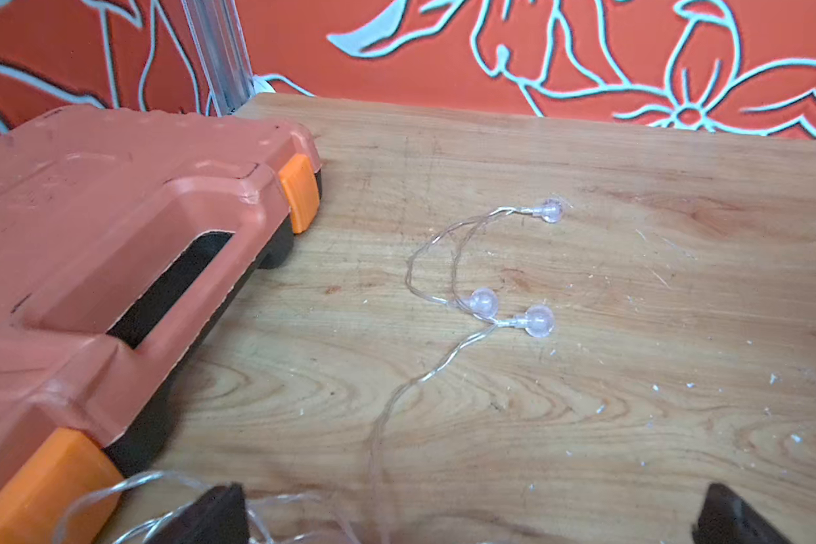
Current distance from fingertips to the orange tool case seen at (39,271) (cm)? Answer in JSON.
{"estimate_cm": 21.2}
